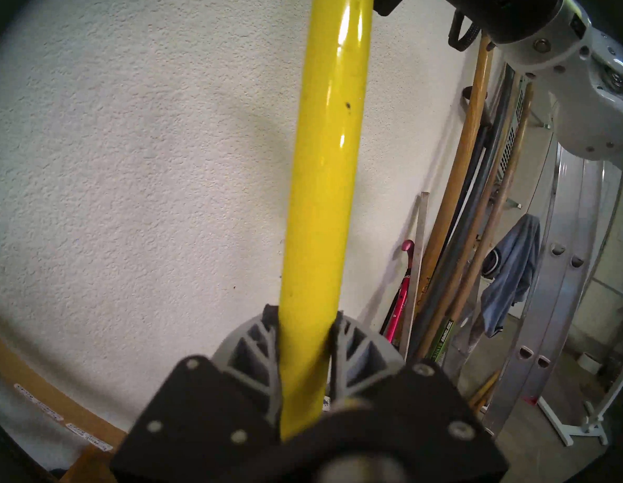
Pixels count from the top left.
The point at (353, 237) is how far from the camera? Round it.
around 19 inches

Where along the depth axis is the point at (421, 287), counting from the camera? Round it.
around 24 inches

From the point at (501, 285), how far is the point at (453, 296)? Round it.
around 21 inches

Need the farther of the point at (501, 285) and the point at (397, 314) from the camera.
the point at (501, 285)

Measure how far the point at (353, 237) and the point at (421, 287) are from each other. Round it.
around 10 inches

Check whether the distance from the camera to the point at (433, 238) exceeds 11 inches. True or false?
true

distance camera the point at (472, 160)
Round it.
around 28 inches

